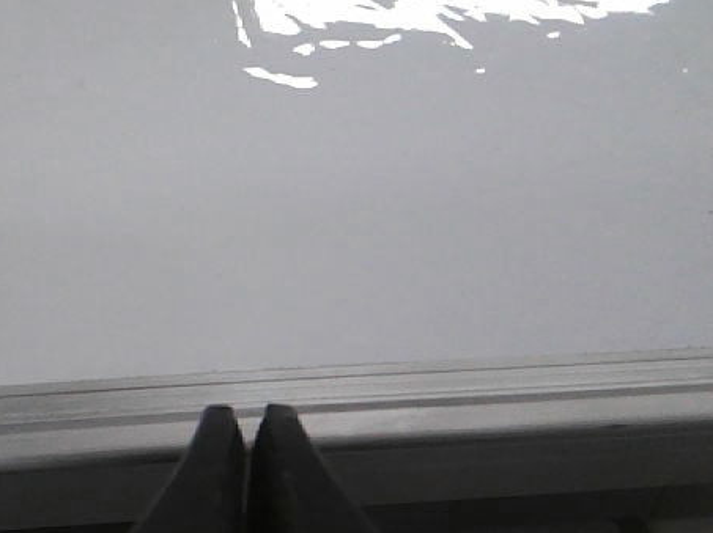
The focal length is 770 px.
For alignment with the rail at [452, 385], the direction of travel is right.
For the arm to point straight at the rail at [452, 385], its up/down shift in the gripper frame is 2.7 cm down.
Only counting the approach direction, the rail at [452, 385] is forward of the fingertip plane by 6.7 cm.
